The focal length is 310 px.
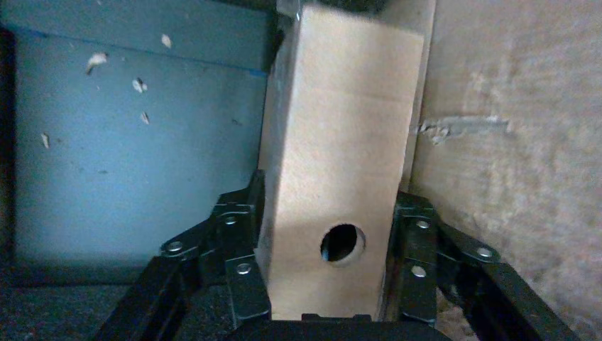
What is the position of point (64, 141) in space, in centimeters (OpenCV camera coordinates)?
(-15.8, -2.2, 20.3)

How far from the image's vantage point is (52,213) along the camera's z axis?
0.693 feet

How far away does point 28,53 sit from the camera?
18.7cm

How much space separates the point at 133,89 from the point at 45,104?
5.3 centimetres

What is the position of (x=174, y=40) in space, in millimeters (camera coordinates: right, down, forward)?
(-84, -87, 201)

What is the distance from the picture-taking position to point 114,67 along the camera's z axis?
199 mm

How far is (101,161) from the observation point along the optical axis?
21.1 centimetres

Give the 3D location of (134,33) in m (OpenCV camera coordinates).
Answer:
(-0.107, -0.089, 0.194)

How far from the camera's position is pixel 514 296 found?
8.4cm

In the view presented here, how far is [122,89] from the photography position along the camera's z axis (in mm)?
203

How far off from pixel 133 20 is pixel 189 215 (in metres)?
0.14

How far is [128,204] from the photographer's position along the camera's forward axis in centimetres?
22.2

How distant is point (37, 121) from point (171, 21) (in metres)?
0.11

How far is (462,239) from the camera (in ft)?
0.36

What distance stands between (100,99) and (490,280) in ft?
0.77

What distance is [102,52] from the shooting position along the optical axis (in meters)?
0.20
